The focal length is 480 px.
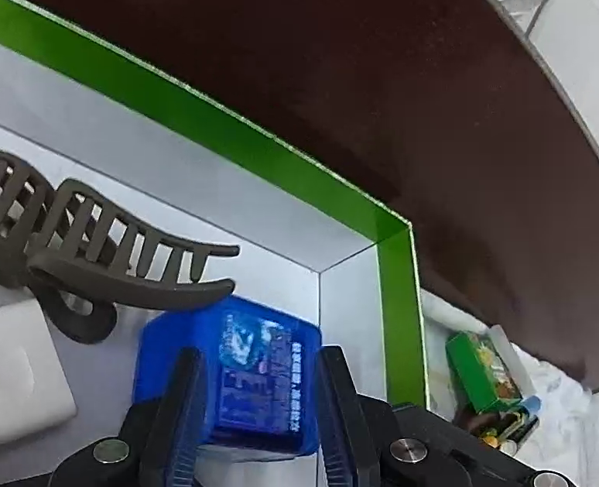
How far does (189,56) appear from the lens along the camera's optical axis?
0.547 ft

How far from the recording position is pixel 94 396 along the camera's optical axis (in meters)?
0.157

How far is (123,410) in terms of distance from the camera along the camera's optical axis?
16.2 cm

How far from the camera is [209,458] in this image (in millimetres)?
176

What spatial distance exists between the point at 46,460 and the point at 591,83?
59.5 centimetres

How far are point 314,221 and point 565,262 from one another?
17.4 centimetres

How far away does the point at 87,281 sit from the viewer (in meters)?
0.130

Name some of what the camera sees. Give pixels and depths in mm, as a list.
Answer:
- green packet (482, 375): 303 mm
- green-rimmed white box (130, 71): 151 mm

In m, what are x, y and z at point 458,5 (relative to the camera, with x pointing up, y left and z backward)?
(0.082, -0.057, -0.146)

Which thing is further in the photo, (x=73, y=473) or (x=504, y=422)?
(x=504, y=422)

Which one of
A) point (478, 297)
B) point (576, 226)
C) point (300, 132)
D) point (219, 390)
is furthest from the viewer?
point (478, 297)

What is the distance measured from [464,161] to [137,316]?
158 millimetres

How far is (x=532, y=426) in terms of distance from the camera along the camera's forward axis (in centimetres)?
34.0

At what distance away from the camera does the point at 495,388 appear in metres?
0.300

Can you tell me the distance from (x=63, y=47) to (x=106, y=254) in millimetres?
74

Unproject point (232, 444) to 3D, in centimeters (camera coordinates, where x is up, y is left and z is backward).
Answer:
(-6.1, 1.9, -13.4)

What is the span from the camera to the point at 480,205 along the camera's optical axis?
232 mm

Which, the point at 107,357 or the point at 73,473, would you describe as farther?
the point at 107,357
